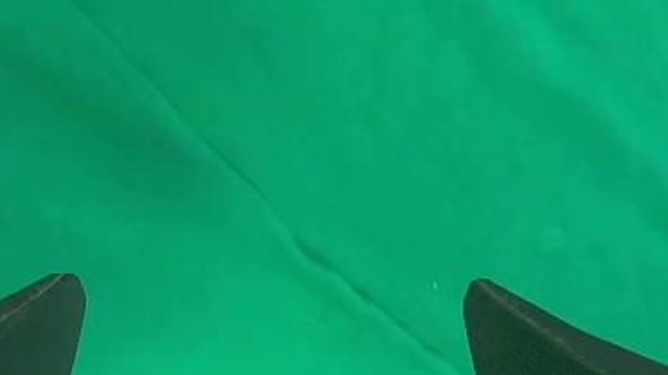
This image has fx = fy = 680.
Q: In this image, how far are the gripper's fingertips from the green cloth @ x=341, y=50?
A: About 10.7 centimeters.
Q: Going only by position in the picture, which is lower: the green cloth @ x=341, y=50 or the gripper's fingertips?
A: The gripper's fingertips.
